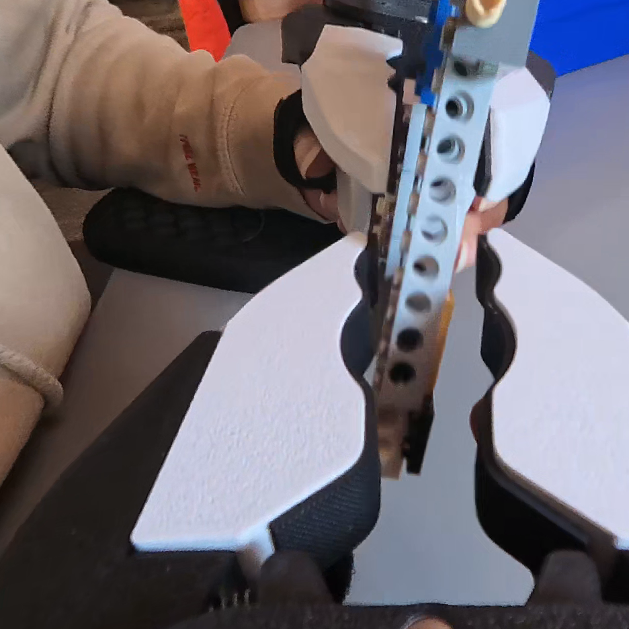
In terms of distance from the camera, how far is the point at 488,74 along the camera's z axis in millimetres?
92

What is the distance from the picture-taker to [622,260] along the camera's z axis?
263mm

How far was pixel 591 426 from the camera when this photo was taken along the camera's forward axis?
0.234ft

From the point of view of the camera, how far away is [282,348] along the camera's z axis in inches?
3.72

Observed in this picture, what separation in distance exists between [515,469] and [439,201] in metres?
0.057

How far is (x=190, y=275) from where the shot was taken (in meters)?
0.324

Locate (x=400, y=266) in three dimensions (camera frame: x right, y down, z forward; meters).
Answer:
(0.019, -0.010, 0.113)

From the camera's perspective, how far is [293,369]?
3.53 inches

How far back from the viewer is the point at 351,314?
0.327ft

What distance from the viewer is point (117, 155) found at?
0.353 metres

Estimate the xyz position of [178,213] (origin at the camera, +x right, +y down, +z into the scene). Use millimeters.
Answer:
(-78, -63, 350)

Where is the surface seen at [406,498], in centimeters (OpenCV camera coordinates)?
(3.7, 6.9, 21.0)

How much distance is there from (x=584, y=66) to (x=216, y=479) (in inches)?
19.24

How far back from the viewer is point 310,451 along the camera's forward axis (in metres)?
0.076
